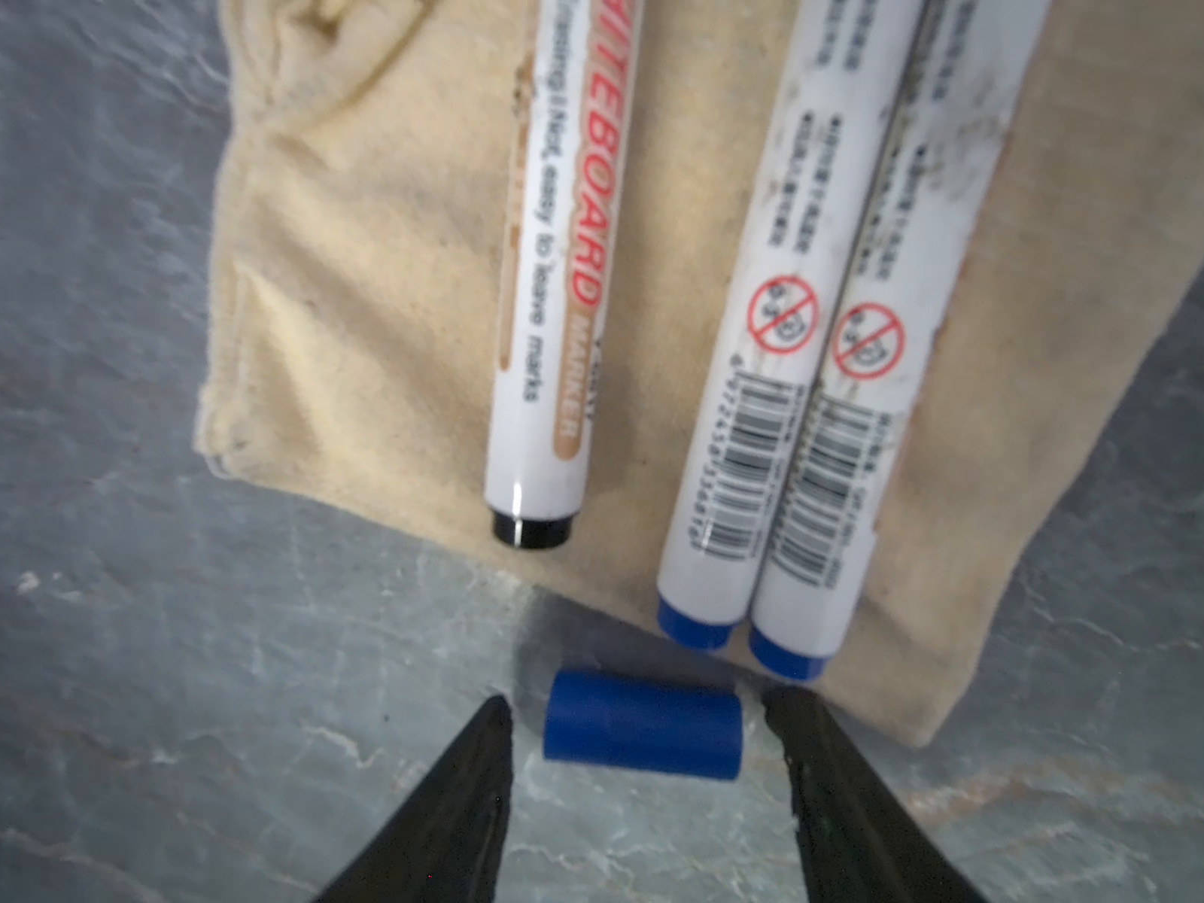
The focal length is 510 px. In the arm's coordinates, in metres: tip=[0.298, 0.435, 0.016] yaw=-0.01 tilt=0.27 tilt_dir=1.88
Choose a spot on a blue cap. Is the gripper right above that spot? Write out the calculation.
Blue cap: at (643, 734)
Where the gripper would land: (646, 724)
Offset right in the image ≈ 0.000 m
Offset up in the image ≈ 0.003 m
Image right, in the arm's axes = (cos(yaw), sin(yaw)) = (cos(-0.01), sin(-0.01)) = (1.000, -0.010)
Image up, in the arm's axes = (-sin(yaw), cos(yaw)) = (0.010, 1.000)
Move = offset right · image right + offset up · image up = 0.000 · (1.000, -0.010) + 0.003 · (0.010, 1.000) = (0.000, 0.003) m
Target = tip + move = (0.298, 0.435) + (0.000, 0.003) = (0.298, 0.438) m
Distance to move = √(0.000² + 0.003²) = 0.003 m
Lined up (within 0.02 m)? 0.003 < 0.02, so yes
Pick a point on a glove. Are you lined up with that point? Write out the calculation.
Glove: at (357, 234)
Where the gripper would land: (646, 724)
Offset right in the image ≈ -0.043 m
Offset up in the image ≈ 0.082 m
Image right, in the arm's axes = (cos(yaw), sin(yaw)) = (cos(-0.01), sin(-0.01)) = (1.000, -0.010)
Image up, in the arm's axes = (-sin(yaw), cos(yaw)) = (0.010, 1.000)
Move = offset right · image right + offset up · image up = -0.043 · (1.000, -0.010) + 0.082 · (0.010, 1.000) = (-0.042, 0.082) m
Target = tip + move = (0.298, 0.435) + (-0.042, 0.082) = (0.256, 0.517) m
Distance to move = √((-0.042)² + 0.082²) = 0.092 m
Lined up (within 0.02 m)? 0.092 ≥ 0.02, so no
